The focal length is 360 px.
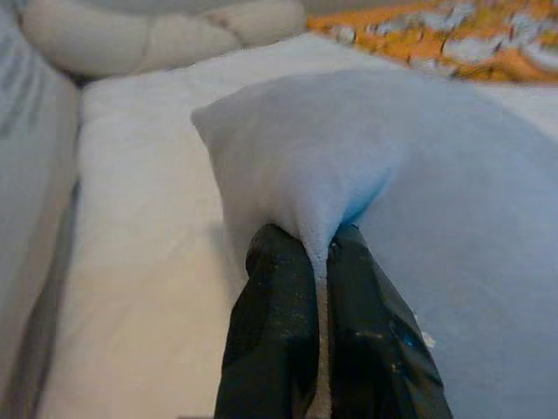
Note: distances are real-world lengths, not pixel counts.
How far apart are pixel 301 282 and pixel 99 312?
35.5 centimetres

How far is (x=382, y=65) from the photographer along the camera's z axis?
822 mm

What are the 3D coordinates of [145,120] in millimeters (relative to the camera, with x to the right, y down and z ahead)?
(-273, -176, 703)

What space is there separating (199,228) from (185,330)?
0.14m

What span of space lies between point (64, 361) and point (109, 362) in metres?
0.04

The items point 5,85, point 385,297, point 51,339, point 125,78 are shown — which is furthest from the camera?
point 125,78

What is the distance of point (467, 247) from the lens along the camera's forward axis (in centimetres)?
10.7

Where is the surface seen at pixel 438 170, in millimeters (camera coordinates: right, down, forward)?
(54, -13, 123)

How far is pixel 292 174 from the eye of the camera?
9.0cm

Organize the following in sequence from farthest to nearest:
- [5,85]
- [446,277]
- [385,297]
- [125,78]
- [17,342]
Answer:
[125,78] > [5,85] > [17,342] > [446,277] > [385,297]

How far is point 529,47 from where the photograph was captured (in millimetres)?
716

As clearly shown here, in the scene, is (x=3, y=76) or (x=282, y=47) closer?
(x=3, y=76)

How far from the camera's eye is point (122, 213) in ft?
1.56

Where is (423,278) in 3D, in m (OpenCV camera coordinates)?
(0.040, 0.019, 0.101)

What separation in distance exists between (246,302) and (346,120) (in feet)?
0.25

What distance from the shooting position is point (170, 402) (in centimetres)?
28.5

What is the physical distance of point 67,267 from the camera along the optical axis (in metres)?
0.40

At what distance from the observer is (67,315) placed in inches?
14.01

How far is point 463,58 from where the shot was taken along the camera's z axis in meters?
0.78

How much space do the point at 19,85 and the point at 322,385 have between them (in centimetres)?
57.8

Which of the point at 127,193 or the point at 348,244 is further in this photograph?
the point at 127,193

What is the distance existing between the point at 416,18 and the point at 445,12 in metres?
0.10
